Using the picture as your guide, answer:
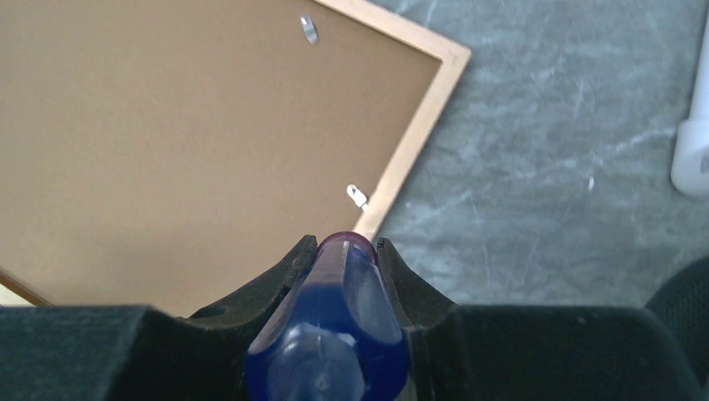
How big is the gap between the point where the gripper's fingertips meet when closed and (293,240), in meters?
0.13

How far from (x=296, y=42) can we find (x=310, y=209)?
0.12m

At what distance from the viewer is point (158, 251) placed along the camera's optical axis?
27.8 centimetres

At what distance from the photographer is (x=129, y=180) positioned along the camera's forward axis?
282 millimetres

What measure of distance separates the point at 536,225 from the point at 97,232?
1.099ft

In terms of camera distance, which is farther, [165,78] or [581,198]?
[165,78]

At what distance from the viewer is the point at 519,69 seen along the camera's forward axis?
26.1cm

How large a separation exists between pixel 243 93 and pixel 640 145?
288 mm

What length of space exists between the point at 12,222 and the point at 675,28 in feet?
1.72

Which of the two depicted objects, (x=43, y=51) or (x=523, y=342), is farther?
(x=43, y=51)

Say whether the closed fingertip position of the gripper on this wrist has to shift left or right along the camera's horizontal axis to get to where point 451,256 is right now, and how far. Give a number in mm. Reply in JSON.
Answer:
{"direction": "right", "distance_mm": 71}

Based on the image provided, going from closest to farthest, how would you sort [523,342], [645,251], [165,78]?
[523,342]
[645,251]
[165,78]

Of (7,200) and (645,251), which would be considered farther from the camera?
(7,200)

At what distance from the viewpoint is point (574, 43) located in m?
0.26

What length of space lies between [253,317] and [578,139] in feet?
0.87

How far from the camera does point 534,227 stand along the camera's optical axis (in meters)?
0.26

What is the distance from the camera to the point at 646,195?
25.0 centimetres

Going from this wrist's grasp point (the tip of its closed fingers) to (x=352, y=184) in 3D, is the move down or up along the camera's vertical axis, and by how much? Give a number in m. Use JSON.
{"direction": "up", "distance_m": 0.029}

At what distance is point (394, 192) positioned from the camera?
0.822 feet

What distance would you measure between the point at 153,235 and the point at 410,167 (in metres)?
0.20

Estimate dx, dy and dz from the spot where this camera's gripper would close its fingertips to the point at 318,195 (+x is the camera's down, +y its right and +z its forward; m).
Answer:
(-0.021, -0.026, 0.116)

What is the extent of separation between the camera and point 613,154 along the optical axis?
0.830 ft

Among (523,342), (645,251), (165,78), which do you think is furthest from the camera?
(165,78)

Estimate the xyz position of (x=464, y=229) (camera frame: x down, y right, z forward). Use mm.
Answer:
(22, 75, 263)

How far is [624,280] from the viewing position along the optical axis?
250 mm

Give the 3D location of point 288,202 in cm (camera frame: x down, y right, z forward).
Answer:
(0.3, -5.3, 26.7)

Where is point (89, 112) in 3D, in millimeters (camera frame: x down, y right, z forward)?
(-69, -218, 287)
